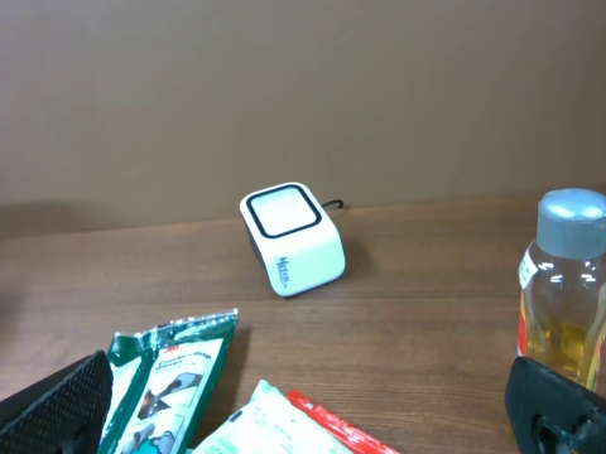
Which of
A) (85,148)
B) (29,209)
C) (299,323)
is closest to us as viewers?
(299,323)

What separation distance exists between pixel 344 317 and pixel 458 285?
0.400ft

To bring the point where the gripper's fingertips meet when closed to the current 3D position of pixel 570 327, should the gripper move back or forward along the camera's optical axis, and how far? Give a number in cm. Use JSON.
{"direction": "forward", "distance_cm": 11.2}

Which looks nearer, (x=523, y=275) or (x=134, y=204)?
(x=523, y=275)

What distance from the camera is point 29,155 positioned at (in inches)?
28.05

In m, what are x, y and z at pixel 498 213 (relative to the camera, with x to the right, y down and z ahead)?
(0.255, -0.017, 0.530)

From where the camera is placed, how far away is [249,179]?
653 millimetres

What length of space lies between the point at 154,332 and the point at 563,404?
1.334 feet

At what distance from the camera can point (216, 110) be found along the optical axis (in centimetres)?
60.9

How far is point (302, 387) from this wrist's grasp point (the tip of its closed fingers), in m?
0.26

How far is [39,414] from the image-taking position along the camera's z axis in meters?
0.07

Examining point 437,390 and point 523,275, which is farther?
point 437,390

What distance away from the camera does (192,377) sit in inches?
12.74

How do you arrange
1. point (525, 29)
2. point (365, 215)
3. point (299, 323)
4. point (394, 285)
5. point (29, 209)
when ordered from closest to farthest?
1. point (299, 323)
2. point (394, 285)
3. point (525, 29)
4. point (365, 215)
5. point (29, 209)

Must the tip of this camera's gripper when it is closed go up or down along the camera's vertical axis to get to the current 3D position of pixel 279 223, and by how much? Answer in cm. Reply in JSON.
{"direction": "up", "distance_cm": 3.8}

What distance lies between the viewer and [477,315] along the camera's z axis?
1.208 ft

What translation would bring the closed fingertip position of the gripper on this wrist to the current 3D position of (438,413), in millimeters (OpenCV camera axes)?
(95, 98, 193)

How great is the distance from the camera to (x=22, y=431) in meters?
0.07

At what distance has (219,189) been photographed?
0.67 metres

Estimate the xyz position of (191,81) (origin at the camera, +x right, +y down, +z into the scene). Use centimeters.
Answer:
(-16.3, -21.2, 59.6)

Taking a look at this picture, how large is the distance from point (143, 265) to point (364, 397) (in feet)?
1.32

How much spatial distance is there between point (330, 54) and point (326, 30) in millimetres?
30

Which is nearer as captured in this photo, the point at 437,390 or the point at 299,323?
the point at 437,390

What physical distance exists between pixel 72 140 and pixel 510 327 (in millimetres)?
694

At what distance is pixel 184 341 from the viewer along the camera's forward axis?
39.0cm

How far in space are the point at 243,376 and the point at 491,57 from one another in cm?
47.3

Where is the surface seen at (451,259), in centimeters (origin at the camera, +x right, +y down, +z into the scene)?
(16.7, 3.6, 45.7)
